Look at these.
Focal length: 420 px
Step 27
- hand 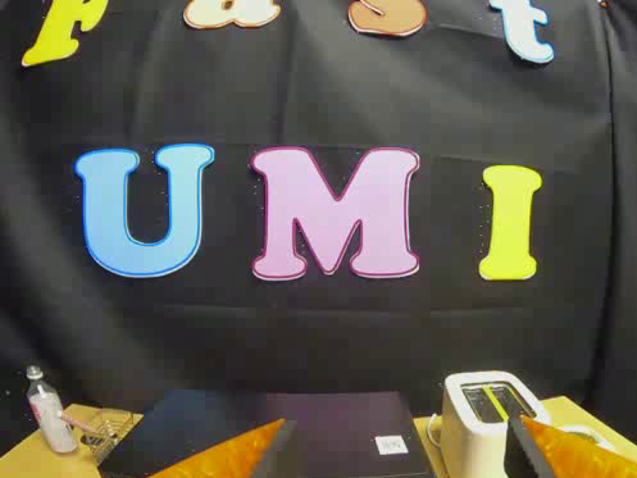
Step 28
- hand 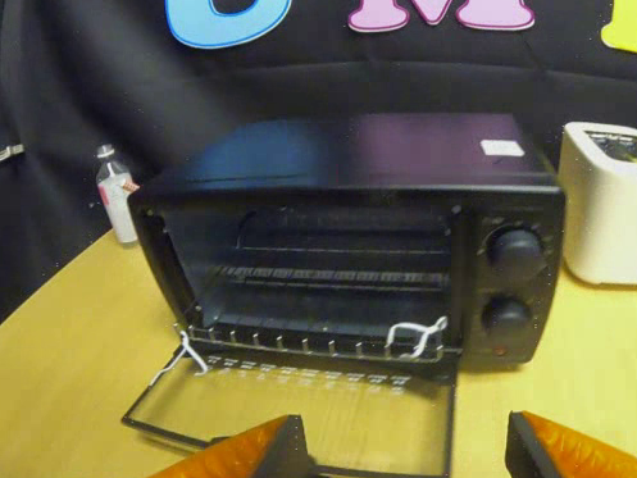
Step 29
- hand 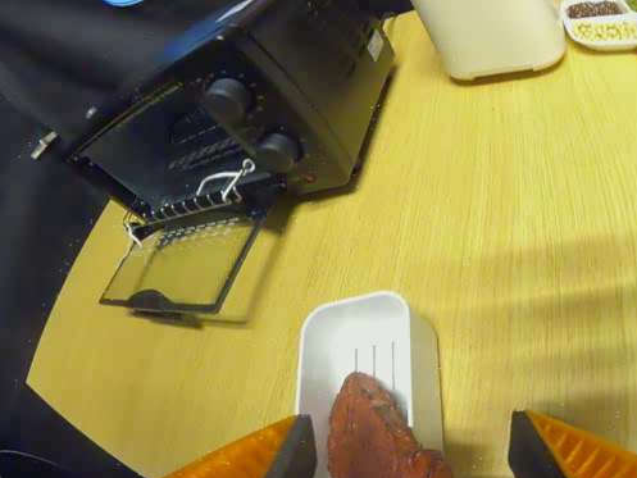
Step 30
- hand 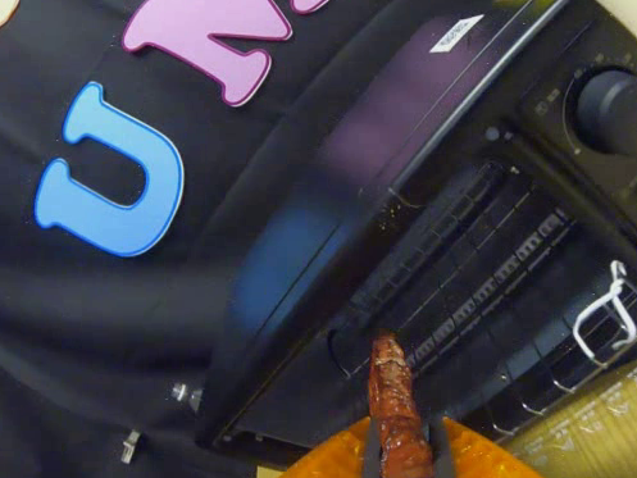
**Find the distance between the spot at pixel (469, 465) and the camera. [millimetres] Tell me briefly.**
Around 91 mm.

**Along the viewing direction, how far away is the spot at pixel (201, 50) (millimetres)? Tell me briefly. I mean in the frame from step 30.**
632 mm, roughly.

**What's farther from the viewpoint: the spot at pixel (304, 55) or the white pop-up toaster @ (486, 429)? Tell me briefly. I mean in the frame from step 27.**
The spot at pixel (304, 55) is the more distant one.

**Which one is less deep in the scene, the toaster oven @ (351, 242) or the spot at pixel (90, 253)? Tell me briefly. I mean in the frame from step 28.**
It looks like the toaster oven @ (351, 242) is nearer.

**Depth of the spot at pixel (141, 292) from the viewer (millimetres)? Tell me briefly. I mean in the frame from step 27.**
829 mm or so.

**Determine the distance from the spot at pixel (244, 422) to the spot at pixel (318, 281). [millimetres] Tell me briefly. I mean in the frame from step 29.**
Somewhere around 143 mm.

